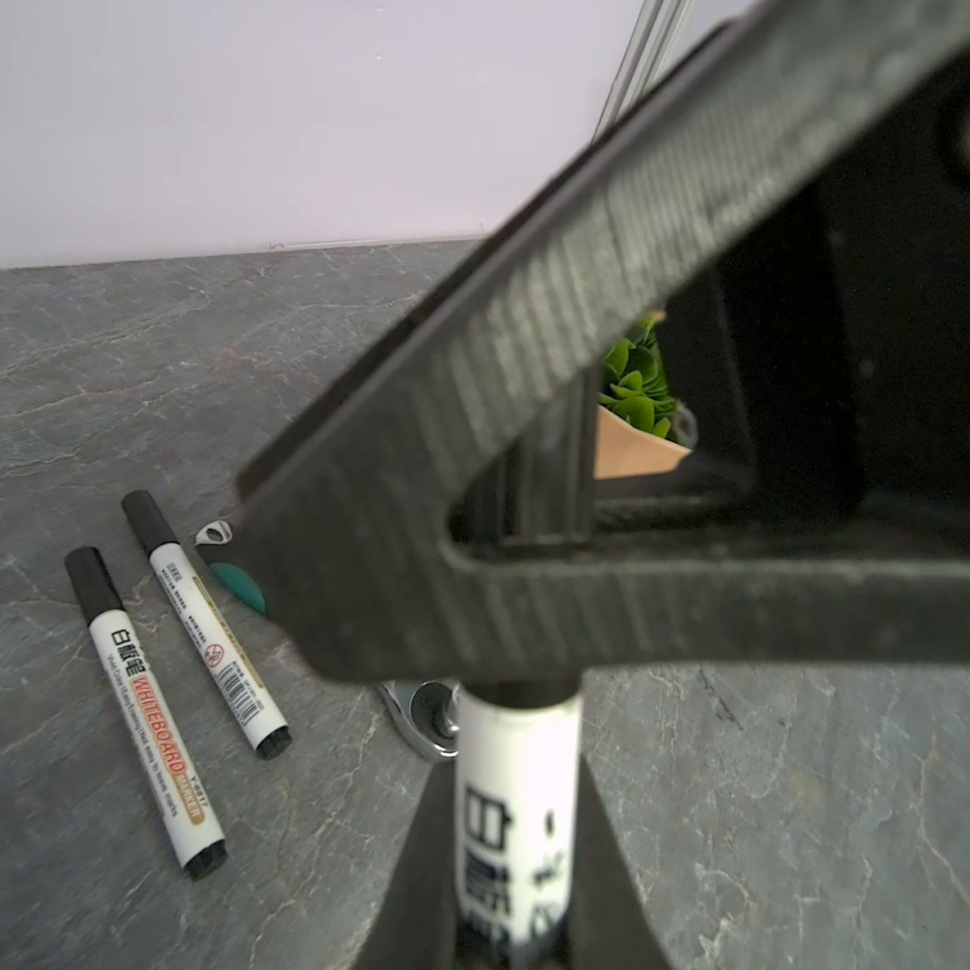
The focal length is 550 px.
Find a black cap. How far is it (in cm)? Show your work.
Position in the image: (87, 570)
Endpoints: (77, 547), (104, 612)
Apparent size = √((104 − 77)² + (612 − 547)²) = 70 px
Physical size ≈ 3.1 cm
Distance from the camera = focal length × physical size ÷ apparent size = 550 × 3.1 ÷ 70 = 24.4 cm
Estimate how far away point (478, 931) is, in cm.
6.1
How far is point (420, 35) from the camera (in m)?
0.474
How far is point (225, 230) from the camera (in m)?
0.453
